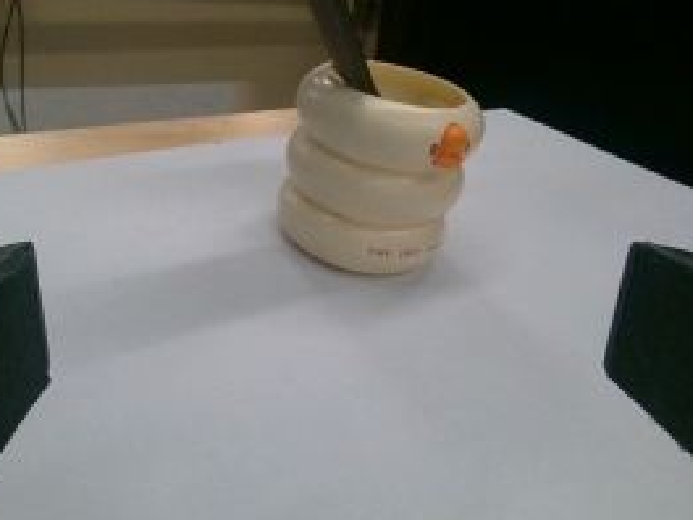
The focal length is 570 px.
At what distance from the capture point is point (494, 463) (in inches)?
9.59

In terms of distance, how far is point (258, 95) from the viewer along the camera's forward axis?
196.5 centimetres

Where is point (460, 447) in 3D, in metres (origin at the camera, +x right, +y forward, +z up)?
(0.046, 0.246, -0.078)

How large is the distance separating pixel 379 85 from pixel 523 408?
0.199m

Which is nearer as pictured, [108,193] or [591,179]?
[108,193]

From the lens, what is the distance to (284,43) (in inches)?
70.27

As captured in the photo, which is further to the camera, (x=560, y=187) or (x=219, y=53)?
(x=219, y=53)

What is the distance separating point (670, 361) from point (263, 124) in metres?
0.503

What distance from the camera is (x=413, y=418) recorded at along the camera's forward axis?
253 millimetres

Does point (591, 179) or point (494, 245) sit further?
point (591, 179)

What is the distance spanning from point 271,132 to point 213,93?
1.538 m

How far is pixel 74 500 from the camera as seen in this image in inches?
7.18

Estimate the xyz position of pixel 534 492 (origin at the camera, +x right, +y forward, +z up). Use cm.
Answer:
(7.3, 23.7, -9.1)

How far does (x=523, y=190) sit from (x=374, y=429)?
0.317 metres

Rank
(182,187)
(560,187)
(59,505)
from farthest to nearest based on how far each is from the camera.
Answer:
(560,187) → (182,187) → (59,505)

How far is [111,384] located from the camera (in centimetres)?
22.6

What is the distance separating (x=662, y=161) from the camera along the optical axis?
121.5cm

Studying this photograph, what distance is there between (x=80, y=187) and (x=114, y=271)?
95mm

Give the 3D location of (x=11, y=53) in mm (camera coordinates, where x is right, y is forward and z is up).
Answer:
(-817, 1285, 507)

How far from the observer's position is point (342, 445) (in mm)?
232

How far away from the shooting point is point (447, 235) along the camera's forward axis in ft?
1.324

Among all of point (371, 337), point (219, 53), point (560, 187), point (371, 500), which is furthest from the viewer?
point (219, 53)

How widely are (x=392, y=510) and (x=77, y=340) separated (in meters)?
0.150
